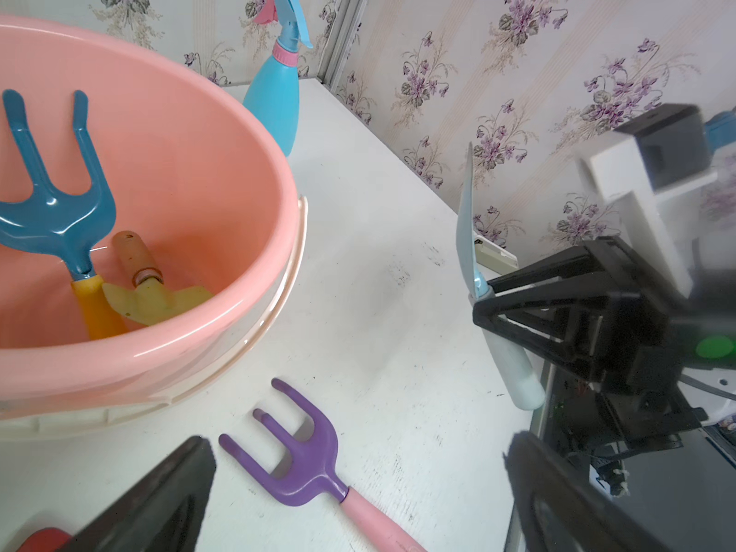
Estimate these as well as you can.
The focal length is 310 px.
Q: Depth of the point at (617, 35) from the viewer? Use a full sentence.
A: The photo places the point at (617, 35) at a depth of 50.4 centimeters.
Q: I need to know if the point at (255, 122) is closer than 10 centimeters to the camera. True or false?
A: false
Q: how far is the point at (236, 424) from the point at (255, 122) in real life
Use a full sentence.
A: The point at (236, 424) lies at a distance from the point at (255, 122) of about 24.0 centimeters.
